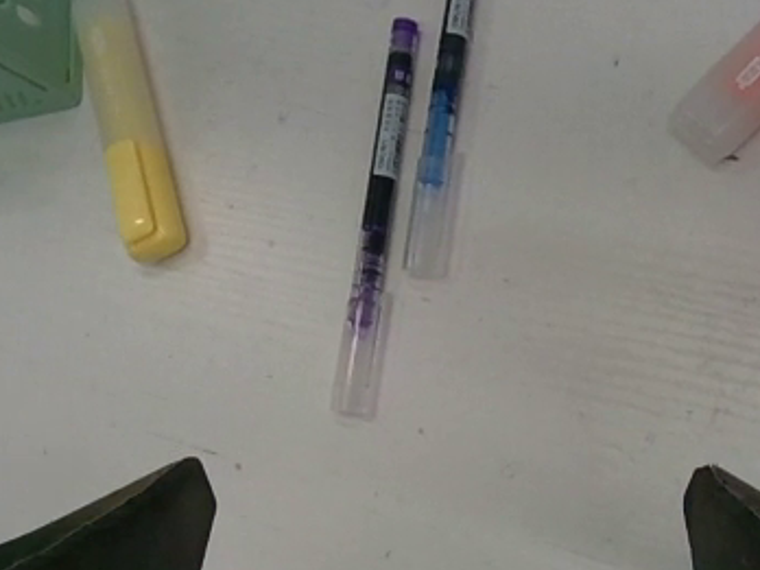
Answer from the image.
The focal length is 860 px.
[request] If you index the photo as a matrix with rows counted from the top, does the yellow highlighter at <116, 70> sit in an earlier row than the purple pen at <367, 311>?
[reply] yes
[request] To tow the yellow highlighter at <116, 70> over to the blue pen at <431, 217>, which way should the robot drag it, left or right?
[reply] right
[request] If the image were mirrored left to right before planning, on which side, left or right, would the yellow highlighter at <116, 70> appear?
[reply] right
